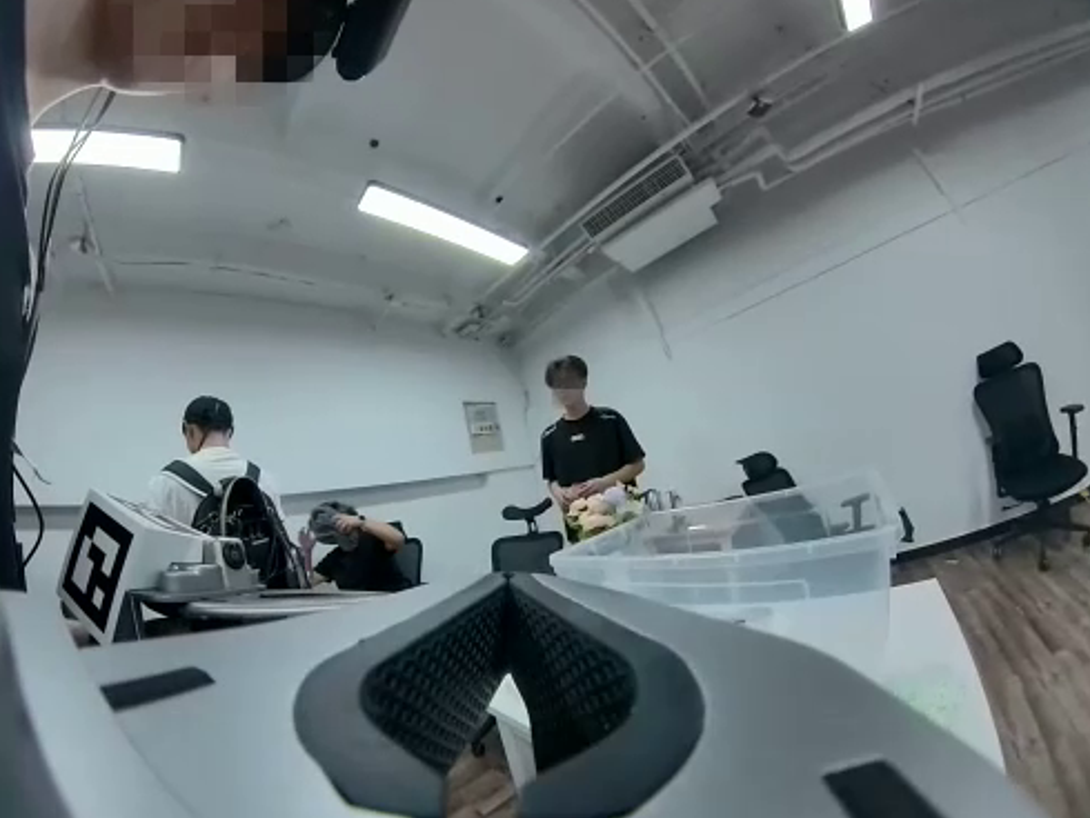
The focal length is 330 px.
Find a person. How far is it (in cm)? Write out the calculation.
Position in the image: (588, 461)
Edges: (542, 458), (628, 423)
Span in the image = √((628 - 542)² + (458 - 423)²) = 93 px
Actual span ≈ 48.3 cm
Depth = focal length · actual span / span in the image = 330 · 48.3 / 93 = 171.4 cm
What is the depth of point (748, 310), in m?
2.353
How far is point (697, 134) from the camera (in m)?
1.994
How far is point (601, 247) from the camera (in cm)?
256.2
